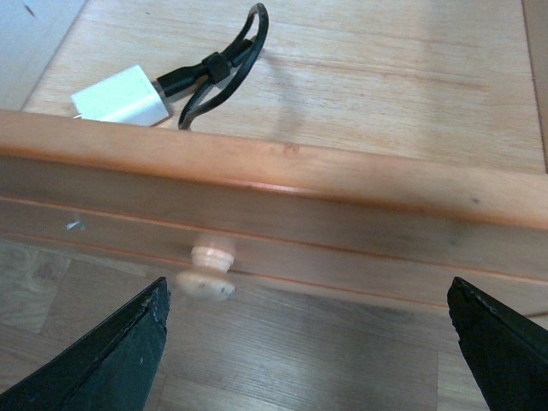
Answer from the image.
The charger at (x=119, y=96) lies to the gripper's left.
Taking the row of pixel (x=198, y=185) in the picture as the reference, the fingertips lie below it.
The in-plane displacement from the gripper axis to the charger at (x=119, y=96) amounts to 10 centimeters to the left and 3 centimeters up.
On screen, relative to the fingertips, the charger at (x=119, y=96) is higher.
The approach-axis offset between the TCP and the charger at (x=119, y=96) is 14 centimeters.
